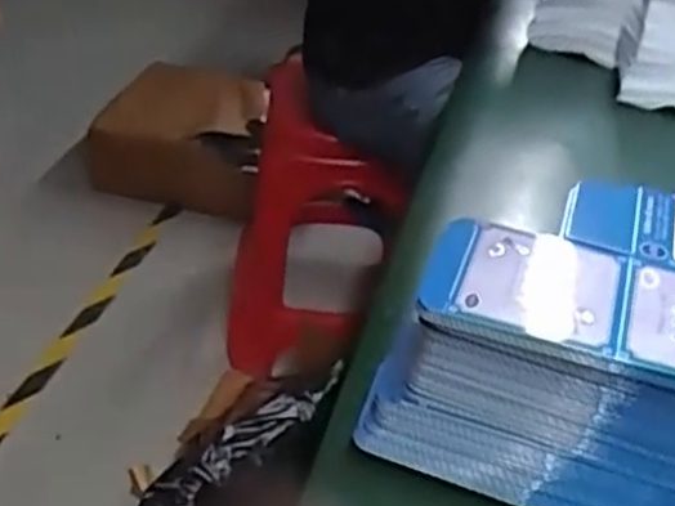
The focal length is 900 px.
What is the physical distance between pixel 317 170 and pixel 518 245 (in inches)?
34.81

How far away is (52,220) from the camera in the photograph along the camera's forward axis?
154.9cm

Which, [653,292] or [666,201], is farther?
[666,201]

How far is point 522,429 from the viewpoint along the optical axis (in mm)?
462

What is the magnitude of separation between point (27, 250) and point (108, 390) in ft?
0.832

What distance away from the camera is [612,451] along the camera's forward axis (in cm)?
45.0

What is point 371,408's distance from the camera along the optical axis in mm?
491

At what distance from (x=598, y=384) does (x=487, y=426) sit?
0.225 feet

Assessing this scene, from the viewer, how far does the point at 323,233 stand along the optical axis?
177.7 centimetres

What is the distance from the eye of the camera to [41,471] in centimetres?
133.2

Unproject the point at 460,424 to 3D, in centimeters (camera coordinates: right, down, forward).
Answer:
(6.5, 9.0, 47.2)

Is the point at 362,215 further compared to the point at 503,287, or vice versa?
the point at 362,215

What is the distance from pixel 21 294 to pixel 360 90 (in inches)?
24.18

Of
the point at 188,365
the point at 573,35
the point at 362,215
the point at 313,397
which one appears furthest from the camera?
the point at 362,215

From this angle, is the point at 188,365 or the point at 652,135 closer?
the point at 652,135

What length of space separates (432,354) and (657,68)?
507 mm

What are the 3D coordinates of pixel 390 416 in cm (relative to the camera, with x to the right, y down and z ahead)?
(2.9, 8.7, 48.0)

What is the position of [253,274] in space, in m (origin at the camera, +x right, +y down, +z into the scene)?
(-0.136, 0.036, 1.453)

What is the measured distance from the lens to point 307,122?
4.145 ft

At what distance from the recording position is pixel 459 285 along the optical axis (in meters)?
0.435

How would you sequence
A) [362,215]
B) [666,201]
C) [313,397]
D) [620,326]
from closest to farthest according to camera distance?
[620,326] < [666,201] < [313,397] < [362,215]

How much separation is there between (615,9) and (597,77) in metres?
0.068

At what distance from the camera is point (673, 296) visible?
0.438m
